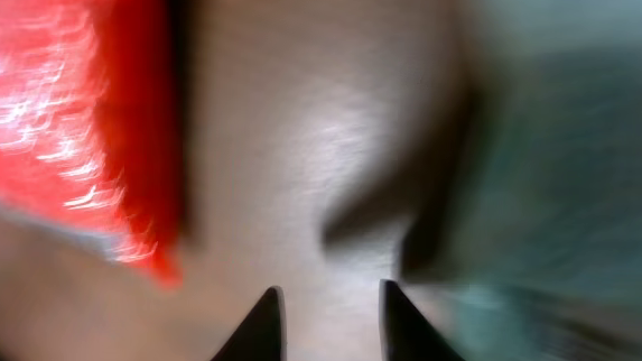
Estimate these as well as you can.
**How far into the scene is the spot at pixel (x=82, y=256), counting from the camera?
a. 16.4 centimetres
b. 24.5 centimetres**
a

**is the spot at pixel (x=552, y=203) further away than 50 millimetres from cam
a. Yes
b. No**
a

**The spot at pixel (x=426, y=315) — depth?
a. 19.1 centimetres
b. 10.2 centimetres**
b

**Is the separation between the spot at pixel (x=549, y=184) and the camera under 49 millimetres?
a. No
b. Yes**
a

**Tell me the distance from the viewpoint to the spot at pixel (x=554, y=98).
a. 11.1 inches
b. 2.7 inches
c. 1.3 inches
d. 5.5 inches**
b

